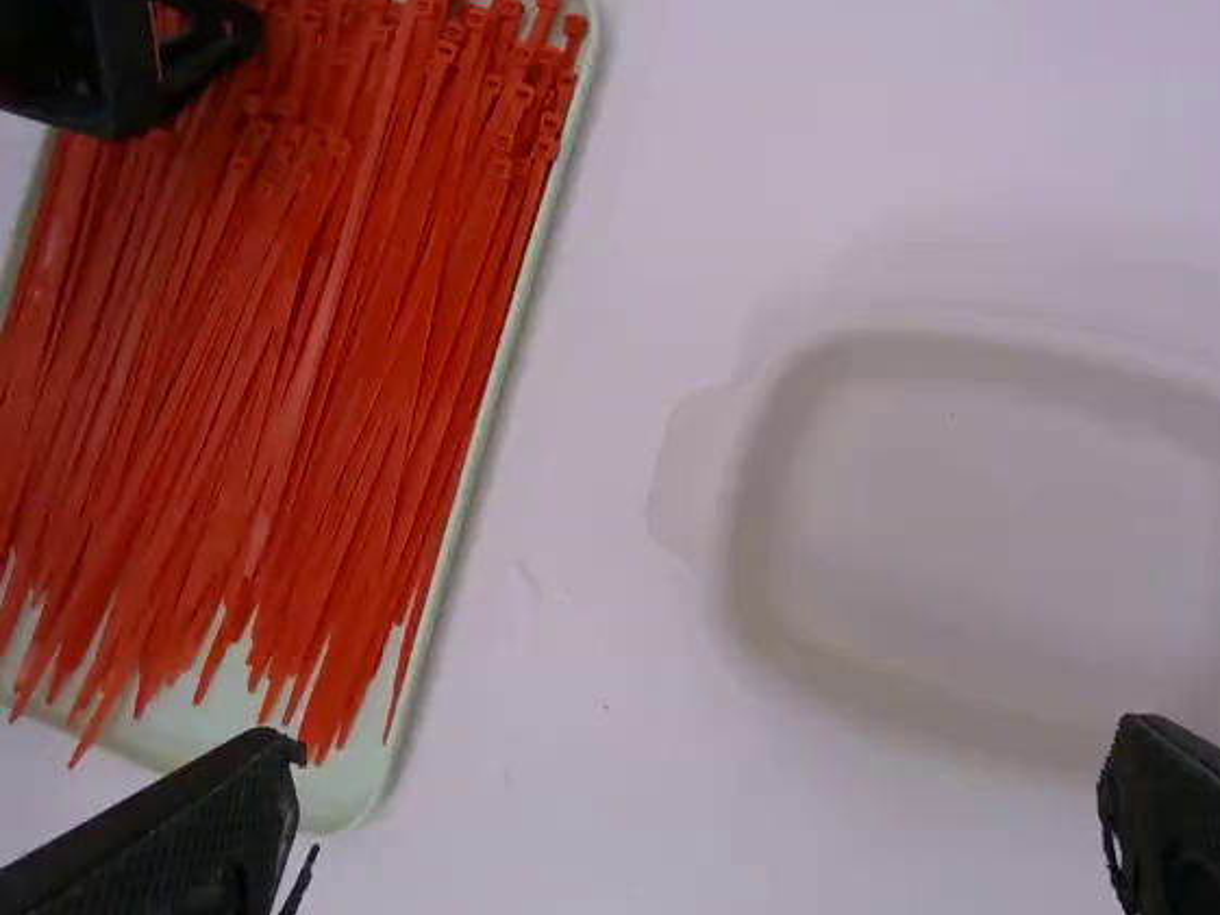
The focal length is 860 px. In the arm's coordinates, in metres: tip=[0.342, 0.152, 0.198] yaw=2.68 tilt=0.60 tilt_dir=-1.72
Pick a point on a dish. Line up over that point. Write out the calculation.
Dish: at (1023, 535)
Where the gripper would land: (834, 619)
Error right in the image ≈ 0.069 m
Error up in the image ≈ 0.030 m
Image right, in the arm's axes = (cos(yaw), sin(yaw)) = (cos(2.68), sin(2.68)) = (-0.895, 0.445)
Image up, in the arm's axes = (-sin(yaw), cos(yaw)) = (-0.445, -0.895)
Move = error right × image right + error up × image up = 0.069 × (-0.895, 0.445) + 0.030 × (-0.445, -0.895) = (-0.075, 0.004) m
Goal = tip + move = (0.342, 0.152) + (-0.075, 0.004) = (0.267, 0.156) m
Length of the move = √((-0.075)² + 0.004²) = 0.075 m
Already lined up (within 0.02 m)? 0.075 ≥ 0.02, so no
